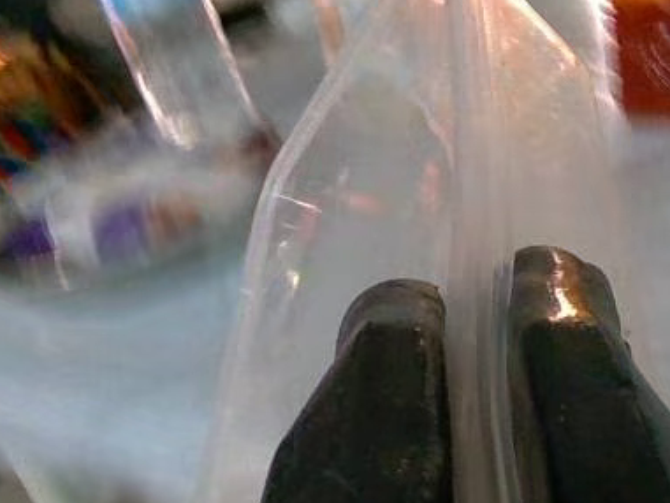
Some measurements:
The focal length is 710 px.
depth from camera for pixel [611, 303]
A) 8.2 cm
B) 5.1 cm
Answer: A
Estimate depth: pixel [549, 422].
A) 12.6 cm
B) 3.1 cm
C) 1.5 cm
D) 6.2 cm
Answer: D
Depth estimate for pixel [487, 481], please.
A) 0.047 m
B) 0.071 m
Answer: B
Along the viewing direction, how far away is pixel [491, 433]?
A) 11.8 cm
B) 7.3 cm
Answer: B
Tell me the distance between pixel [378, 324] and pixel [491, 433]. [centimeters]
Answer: 1.7 cm
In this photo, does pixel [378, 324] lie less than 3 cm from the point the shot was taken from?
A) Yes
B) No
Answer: B
